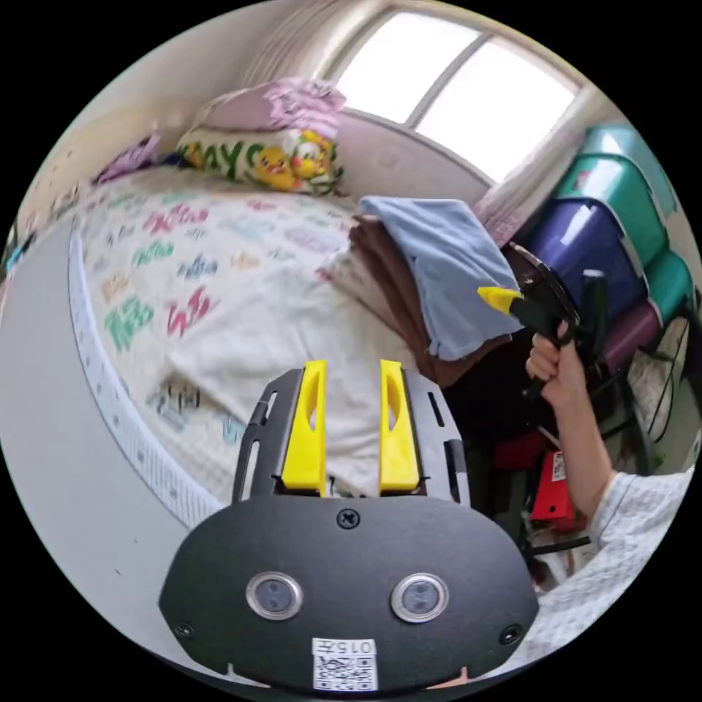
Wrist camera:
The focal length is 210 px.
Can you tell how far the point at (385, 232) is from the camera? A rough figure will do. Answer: About 14 inches
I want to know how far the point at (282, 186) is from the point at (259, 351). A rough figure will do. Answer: About 33 inches
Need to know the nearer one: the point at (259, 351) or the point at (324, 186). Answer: The point at (259, 351)
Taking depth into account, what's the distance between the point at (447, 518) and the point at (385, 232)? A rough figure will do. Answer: About 17 inches
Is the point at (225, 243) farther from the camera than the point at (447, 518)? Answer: Yes
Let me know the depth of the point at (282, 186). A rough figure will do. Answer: About 27 inches
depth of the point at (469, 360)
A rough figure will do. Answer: About 16 inches
